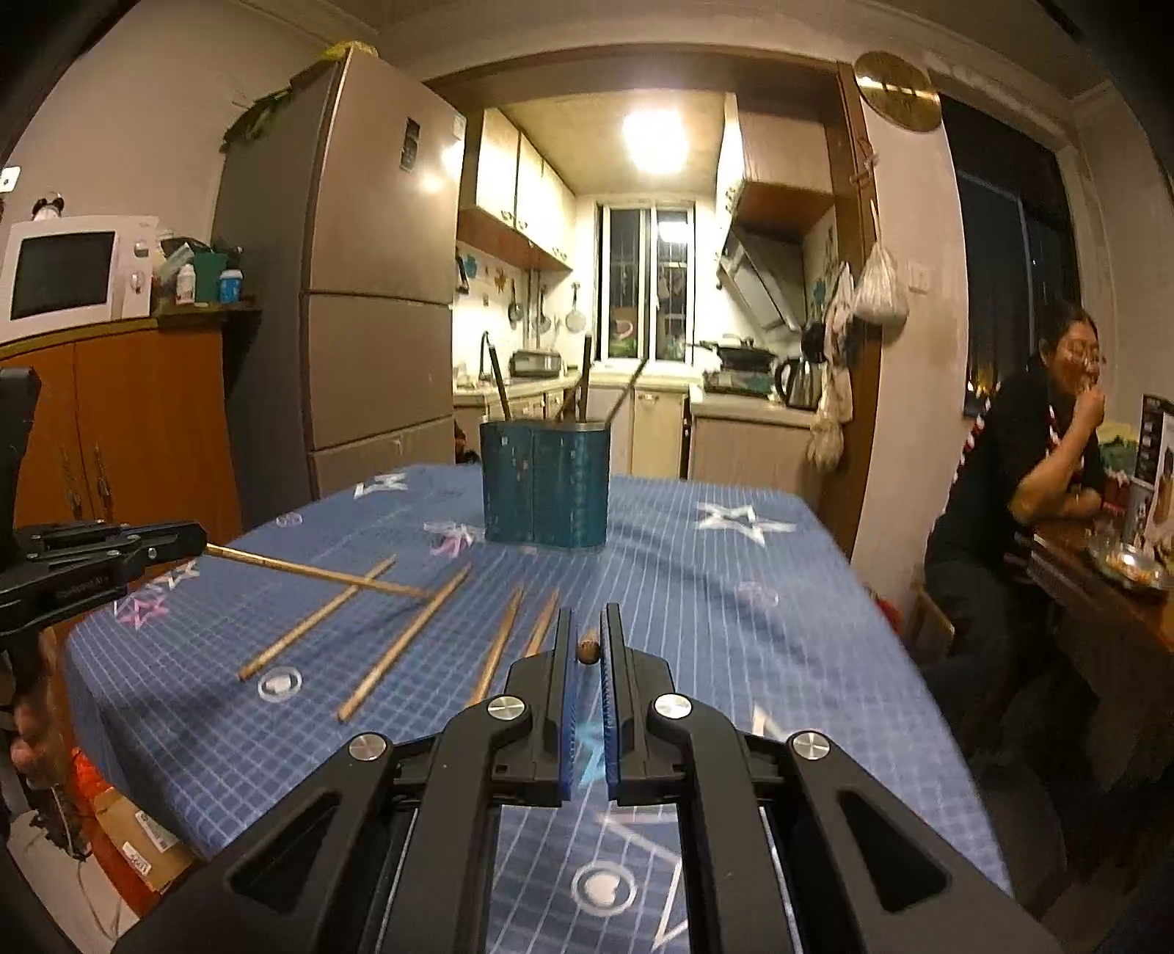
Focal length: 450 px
Keeping the blue utensil holder seen at (544, 485) where it is, which way must the tall fridge seen at (340, 203) be moved to reach it, right or left? right
Is the blue utensil holder seen at (544, 485) narrow enough relative to a 6.2 cm gripper opening? Reply YES or NO. NO
If the blue utensil holder seen at (544, 485) stays put, does the tall fridge seen at (340, 203) need a nudge closer to the camera or farther from the camera to meet it? closer
To reach the blue utensil holder seen at (544, 485) in this image, which way should the tall fridge seen at (340, 203) go vertically? down
